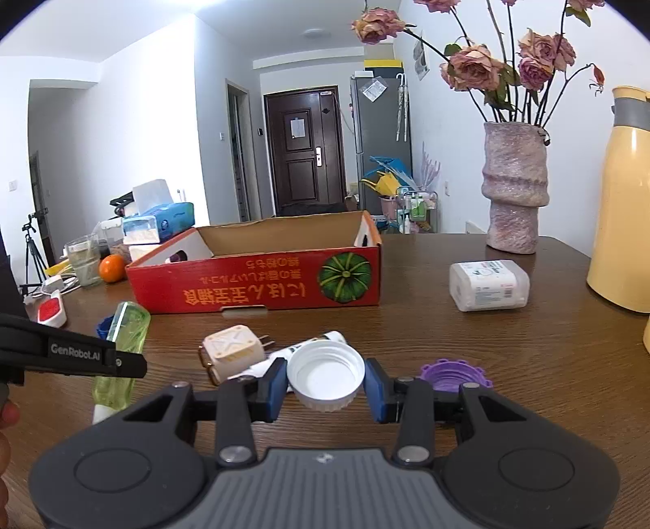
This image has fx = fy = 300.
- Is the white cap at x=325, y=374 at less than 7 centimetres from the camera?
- no
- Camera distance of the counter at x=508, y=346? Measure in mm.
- It's 246 millimetres away.
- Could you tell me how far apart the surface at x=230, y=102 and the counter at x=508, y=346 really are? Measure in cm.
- It's about 400.8 centimetres.
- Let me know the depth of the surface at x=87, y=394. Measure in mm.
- It's 217 millimetres away.
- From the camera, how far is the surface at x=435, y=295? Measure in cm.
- The surface at x=435, y=295 sits about 35.5 centimetres away.
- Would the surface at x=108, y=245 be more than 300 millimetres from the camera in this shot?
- yes
